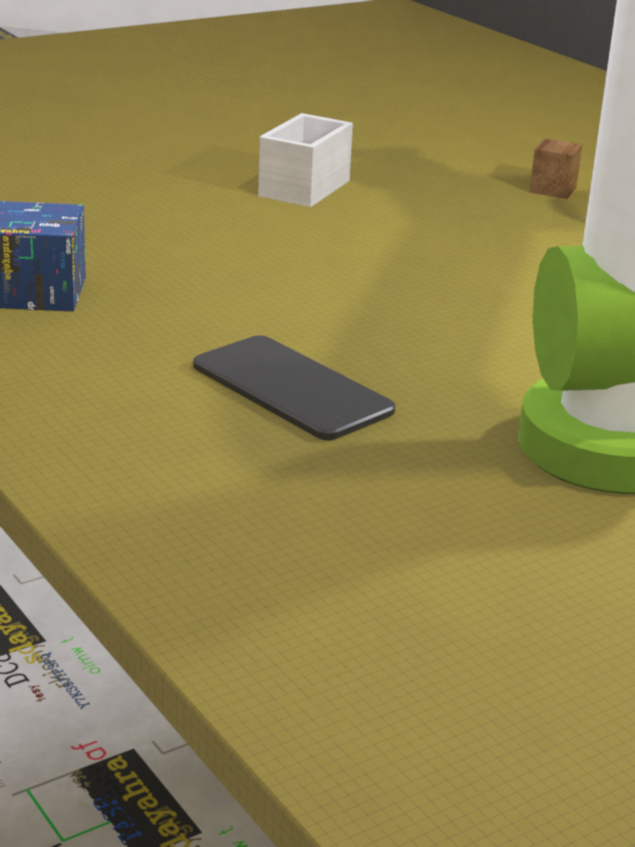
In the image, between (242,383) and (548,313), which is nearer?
(548,313)

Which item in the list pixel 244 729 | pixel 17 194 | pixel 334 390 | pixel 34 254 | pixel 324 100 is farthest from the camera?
pixel 324 100

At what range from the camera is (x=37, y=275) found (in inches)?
47.71

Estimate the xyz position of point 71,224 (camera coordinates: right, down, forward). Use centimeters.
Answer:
(-19.8, -16.0, 121.7)

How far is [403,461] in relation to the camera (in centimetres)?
103.6

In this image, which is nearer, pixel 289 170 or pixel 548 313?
pixel 548 313

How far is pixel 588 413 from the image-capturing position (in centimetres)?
101.8

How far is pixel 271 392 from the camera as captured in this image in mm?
1100

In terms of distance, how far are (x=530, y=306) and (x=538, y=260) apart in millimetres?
108

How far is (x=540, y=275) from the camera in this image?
1.034 m

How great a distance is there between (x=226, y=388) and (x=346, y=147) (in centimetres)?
47.8

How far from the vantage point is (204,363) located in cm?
113.7

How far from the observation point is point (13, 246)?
3.937ft

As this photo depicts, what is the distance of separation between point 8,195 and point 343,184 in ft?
1.092

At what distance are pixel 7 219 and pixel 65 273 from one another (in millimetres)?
66

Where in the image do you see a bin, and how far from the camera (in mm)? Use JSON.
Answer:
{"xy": [303, 162], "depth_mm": 1453}

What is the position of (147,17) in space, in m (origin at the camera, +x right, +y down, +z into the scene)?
(-0.488, -1.165, 4.345)

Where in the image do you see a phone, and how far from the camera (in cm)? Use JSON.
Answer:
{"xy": [294, 387], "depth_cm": 110.9}

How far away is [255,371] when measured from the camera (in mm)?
1129
